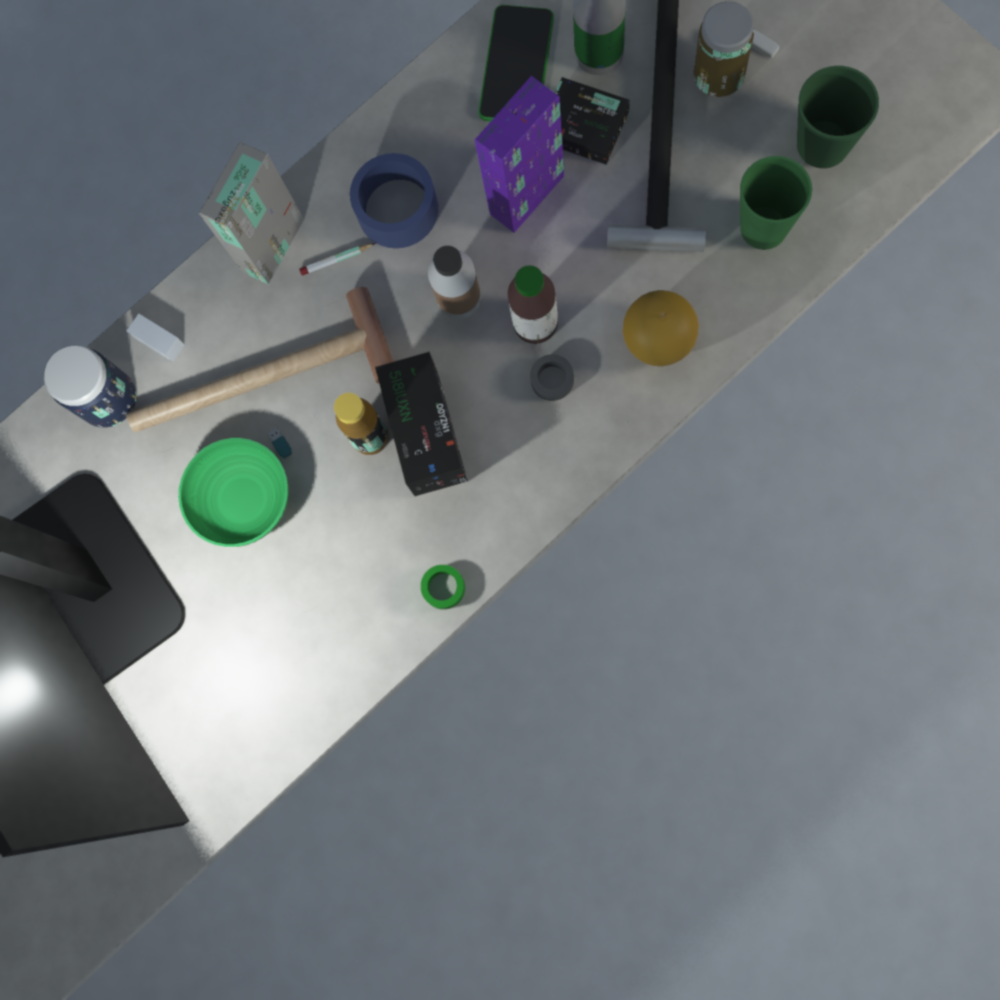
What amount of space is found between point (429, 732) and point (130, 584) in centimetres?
91.6

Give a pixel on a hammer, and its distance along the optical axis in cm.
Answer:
[660, 154], 145.4 cm

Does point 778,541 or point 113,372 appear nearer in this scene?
point 113,372

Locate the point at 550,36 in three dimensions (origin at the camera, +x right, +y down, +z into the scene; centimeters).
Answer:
(6.0, -55.2, 151.4)

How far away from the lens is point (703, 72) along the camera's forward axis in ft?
4.752

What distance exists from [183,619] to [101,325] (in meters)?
1.191

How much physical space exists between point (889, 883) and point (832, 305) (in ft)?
3.336

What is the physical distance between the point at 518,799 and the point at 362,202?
3.742ft

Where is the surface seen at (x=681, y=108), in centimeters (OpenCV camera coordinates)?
(21.3, -45.9, 149.0)

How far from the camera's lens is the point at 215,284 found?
149.2cm

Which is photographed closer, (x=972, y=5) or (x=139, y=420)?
(x=139, y=420)

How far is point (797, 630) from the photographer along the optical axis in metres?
2.215

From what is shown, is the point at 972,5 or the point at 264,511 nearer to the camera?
the point at 264,511

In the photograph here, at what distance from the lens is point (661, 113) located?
1.464m

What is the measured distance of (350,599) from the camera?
140.7 centimetres

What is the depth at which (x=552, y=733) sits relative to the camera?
221.3 centimetres

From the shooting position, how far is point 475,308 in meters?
1.453

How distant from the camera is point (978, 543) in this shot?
87.42 inches

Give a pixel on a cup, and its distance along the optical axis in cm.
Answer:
[772,200], 143.8 cm
